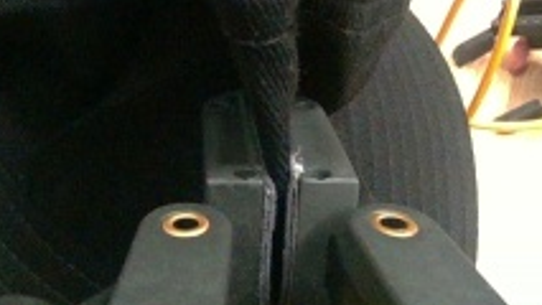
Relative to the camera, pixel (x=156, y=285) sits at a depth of 6.3 centimeters.
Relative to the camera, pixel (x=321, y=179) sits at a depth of 8.6 centimeters.
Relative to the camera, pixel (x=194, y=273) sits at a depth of 6.6 centimeters.
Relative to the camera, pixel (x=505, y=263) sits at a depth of 42.5 centimeters.
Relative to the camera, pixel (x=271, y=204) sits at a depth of 8.5 centimeters.
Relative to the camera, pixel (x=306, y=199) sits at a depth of 8.5 centimeters.
